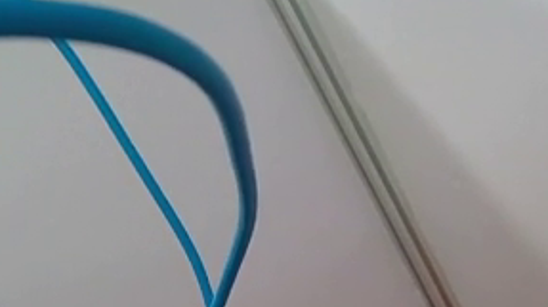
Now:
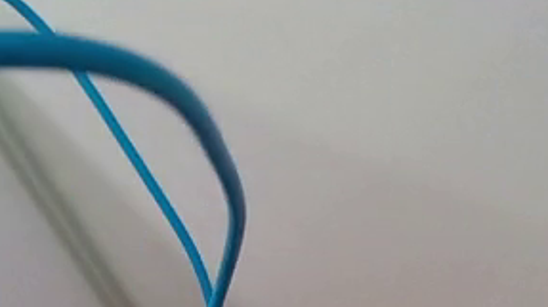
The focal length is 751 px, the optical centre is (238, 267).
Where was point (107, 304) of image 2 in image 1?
[392, 228]
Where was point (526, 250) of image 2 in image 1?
out of view
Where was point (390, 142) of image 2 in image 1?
out of view
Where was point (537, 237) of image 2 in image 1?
out of view
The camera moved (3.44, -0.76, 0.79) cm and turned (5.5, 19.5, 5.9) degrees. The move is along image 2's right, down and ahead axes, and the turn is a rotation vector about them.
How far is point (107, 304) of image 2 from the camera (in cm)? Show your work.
Same point in image 1: (392, 228)
Lens distortion: small
With the camera's turn undone = (392, 228) rotated by (-5.5, -19.5, -5.9) degrees = (133, 298)
Disparity in x = 133 - 107 = 26 px
Pixels from centre = 133 - 238 = -105 px
Depth = (focal length * move right - pixels from centre * move ahead) / disparity = (751 * 3.44 - (-105) * 0.79) / 26 = (2583.44 - (-82.95)) / 26 = 2666.39 / 26 = 102.6 cm
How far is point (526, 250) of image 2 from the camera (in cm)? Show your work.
Same point in image 1: out of view, so can't triangulate
Depth: about 64.1 cm
